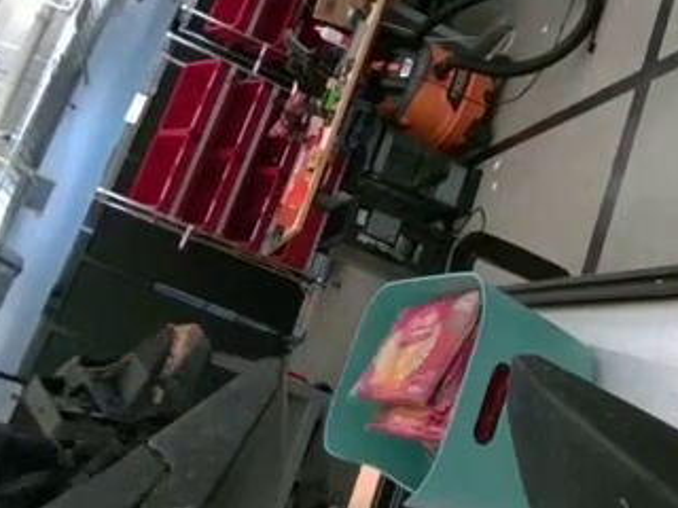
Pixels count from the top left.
Prompt: So is the spot at pixel <30, 229> further from the camera than 190 centimetres, would you say? (Y/N)
Response: Y.

Prompt: what depth is the spot at pixel <166, 202> at
Round it. Say it as you would aloud.
Response: Four hundred forty-two centimetres.

Prompt: How far off is the spot at pixel <424, 191> from whoever took this picture? Round it. Say it as you would aloud.
Response: Three hundred thirteen centimetres.

Prompt: Between the spot at pixel <609, 34> and the spot at pixel <448, 94>, which is nearer the lens?
Response: The spot at pixel <609, 34>.

